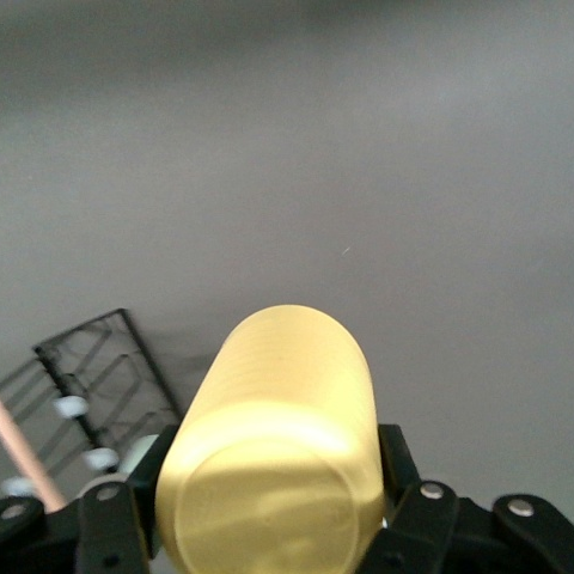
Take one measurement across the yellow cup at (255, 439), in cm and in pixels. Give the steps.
Physical span: about 5.5 cm
Edges: (175, 439), (377, 439)
Apparent span = 377 - 175 = 202 px
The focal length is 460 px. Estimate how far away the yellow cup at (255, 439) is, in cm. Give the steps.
Distance = focal length * physical span / apparent span = 460 * 5.5 / 202 = 12.5 cm
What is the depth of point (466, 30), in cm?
47.7
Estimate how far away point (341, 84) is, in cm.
49.6
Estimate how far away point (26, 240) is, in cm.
55.7
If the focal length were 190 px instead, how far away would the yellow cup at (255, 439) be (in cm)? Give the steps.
Distance = focal length * physical span / apparent span = 190 * 5.5 / 202 = 5.2 cm
